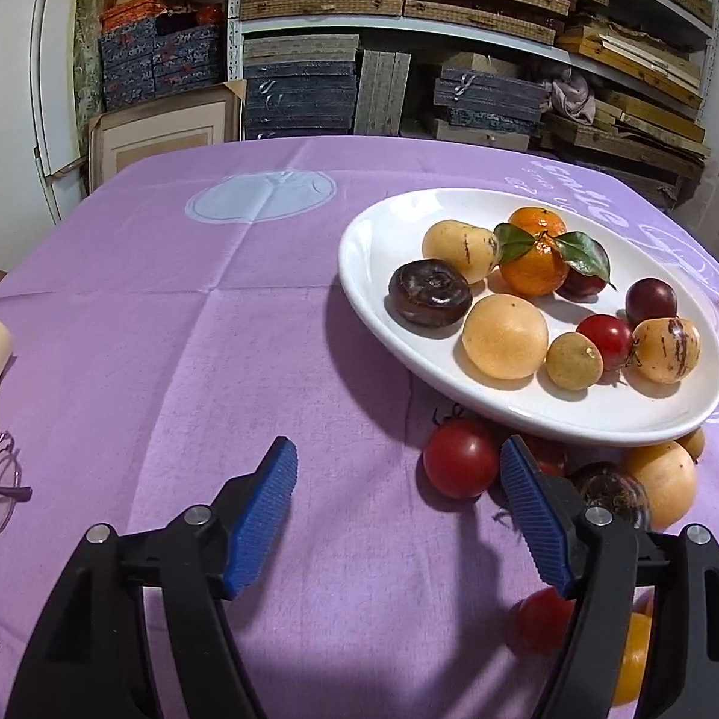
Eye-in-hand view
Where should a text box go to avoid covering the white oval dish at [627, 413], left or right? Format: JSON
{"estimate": "left"}
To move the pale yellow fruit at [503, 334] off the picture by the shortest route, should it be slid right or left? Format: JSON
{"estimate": "right"}
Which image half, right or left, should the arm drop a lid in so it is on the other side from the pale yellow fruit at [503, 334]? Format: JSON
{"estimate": "left"}
